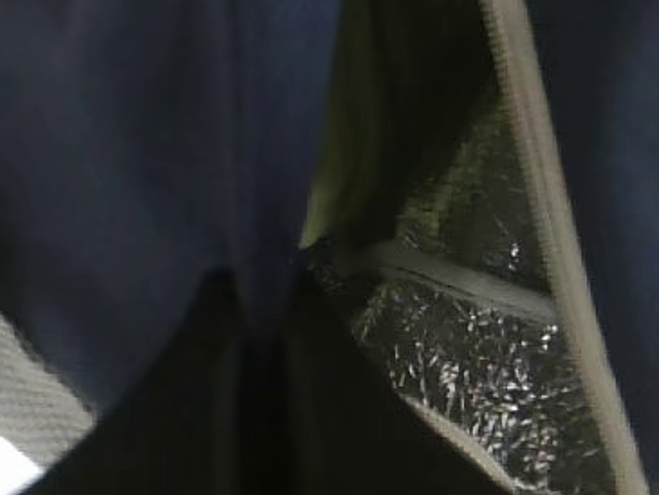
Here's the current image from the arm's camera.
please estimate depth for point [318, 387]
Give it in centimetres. 9.0 cm
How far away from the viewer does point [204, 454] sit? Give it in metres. 0.076 m
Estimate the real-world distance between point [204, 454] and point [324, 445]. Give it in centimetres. 1.1 cm
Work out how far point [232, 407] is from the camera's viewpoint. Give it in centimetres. 8.6 cm
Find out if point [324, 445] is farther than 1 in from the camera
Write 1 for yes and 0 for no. 1
